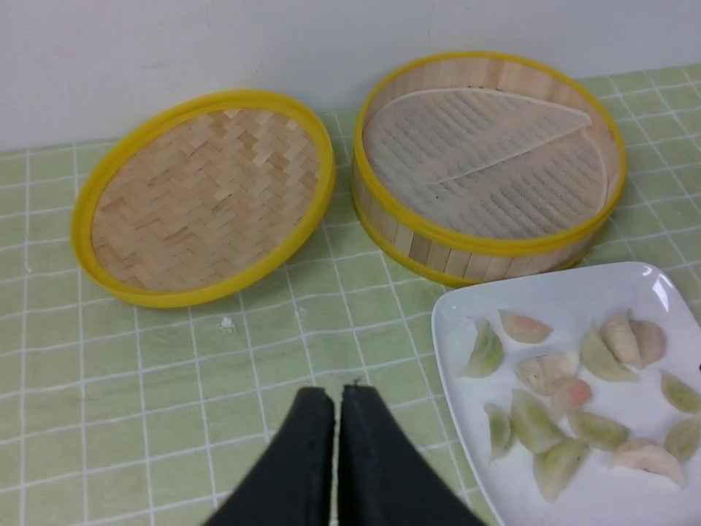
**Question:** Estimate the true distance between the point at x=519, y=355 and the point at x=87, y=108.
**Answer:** 49.7 centimeters

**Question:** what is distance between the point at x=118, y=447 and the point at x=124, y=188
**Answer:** 27.3 centimeters

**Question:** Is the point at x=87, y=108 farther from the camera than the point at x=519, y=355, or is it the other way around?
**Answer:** The point at x=87, y=108

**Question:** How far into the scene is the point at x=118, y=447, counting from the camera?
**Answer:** 52.3 centimeters

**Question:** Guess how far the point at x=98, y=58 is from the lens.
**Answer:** 63.7 centimeters

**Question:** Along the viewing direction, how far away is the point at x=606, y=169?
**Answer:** 65.6 centimeters

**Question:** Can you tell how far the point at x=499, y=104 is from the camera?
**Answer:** 72.5 centimeters

